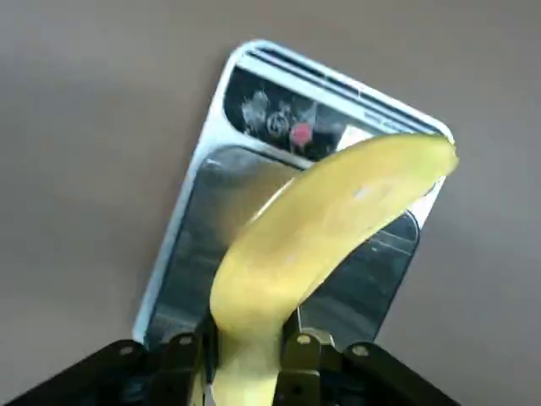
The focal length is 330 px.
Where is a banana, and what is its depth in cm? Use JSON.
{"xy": [317, 228], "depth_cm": 11.8}
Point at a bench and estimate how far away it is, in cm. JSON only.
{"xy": [76, 186], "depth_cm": 19.5}
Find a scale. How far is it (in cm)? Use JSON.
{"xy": [182, 283], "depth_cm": 20.8}
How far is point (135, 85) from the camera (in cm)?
18.8
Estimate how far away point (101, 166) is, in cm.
19.5
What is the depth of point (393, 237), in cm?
22.0
